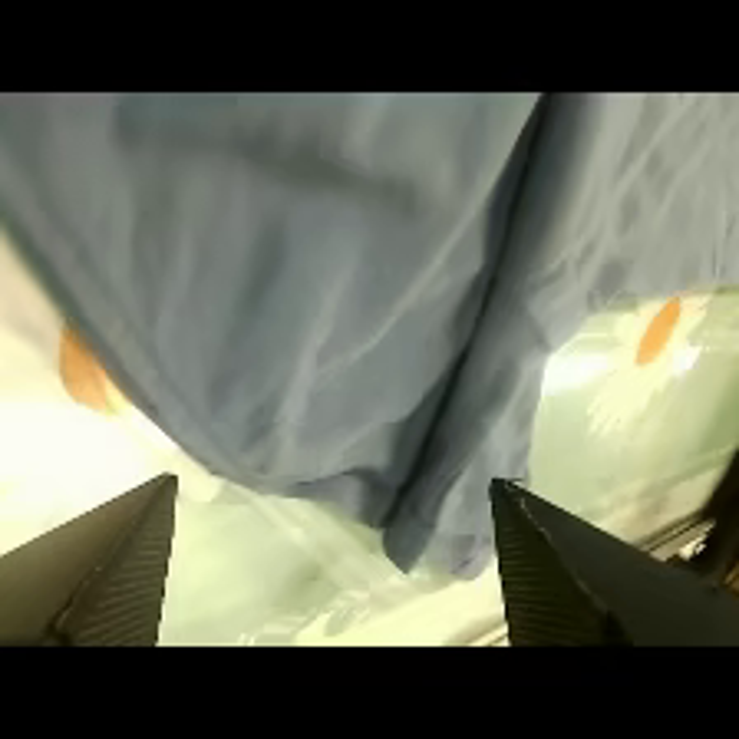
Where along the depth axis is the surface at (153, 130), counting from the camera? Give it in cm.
16.5 cm

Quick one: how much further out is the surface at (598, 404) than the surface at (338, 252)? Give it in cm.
18.1 cm

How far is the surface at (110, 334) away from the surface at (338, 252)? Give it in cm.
6.9 cm

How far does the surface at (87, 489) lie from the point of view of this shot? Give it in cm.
19.3 cm

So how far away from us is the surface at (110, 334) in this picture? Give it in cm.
17.8 cm

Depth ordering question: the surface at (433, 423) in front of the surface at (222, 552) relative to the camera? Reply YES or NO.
NO

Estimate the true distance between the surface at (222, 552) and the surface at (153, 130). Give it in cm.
13.0 cm

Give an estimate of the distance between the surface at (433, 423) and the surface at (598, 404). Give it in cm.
14.3 cm

